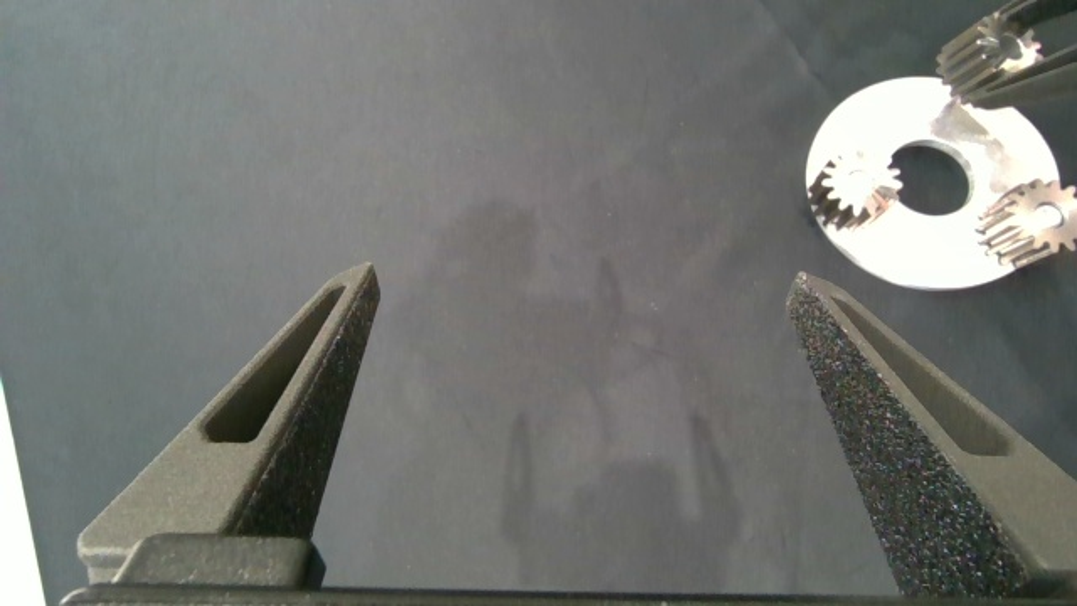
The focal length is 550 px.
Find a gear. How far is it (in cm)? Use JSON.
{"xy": [1027, 228], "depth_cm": 28.8}
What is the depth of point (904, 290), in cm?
32.1
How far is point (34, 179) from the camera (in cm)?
40.8
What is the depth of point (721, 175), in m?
0.350
